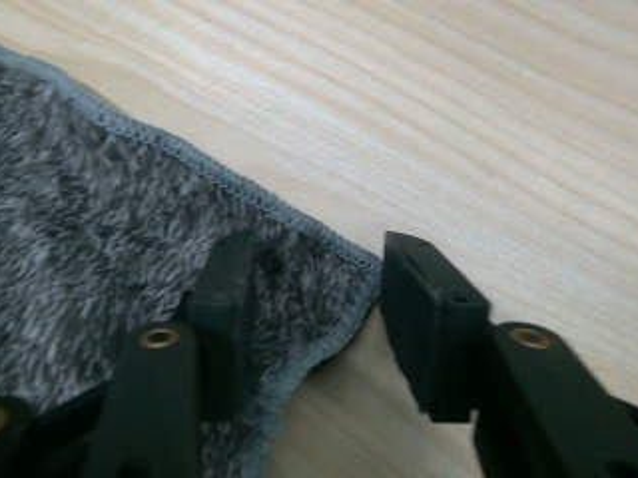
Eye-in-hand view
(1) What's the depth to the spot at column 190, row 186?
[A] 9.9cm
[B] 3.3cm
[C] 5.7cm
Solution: [A]
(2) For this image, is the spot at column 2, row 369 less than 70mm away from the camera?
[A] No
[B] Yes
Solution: [A]
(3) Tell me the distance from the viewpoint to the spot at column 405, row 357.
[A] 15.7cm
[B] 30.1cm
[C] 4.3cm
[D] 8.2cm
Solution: [D]
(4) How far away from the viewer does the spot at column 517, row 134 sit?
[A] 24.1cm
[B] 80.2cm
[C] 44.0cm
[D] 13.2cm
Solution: [D]
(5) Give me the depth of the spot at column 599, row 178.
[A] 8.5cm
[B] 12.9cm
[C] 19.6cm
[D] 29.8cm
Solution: [B]
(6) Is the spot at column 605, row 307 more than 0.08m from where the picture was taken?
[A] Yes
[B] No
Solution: [A]
